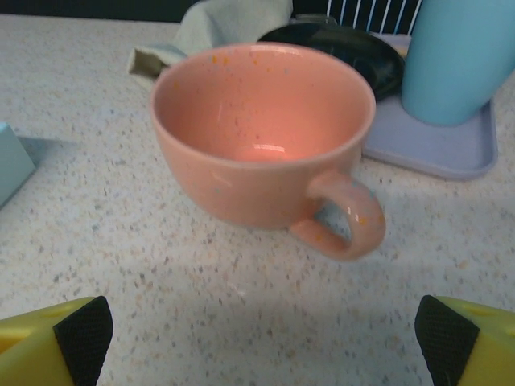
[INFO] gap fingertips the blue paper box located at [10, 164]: 8 inches
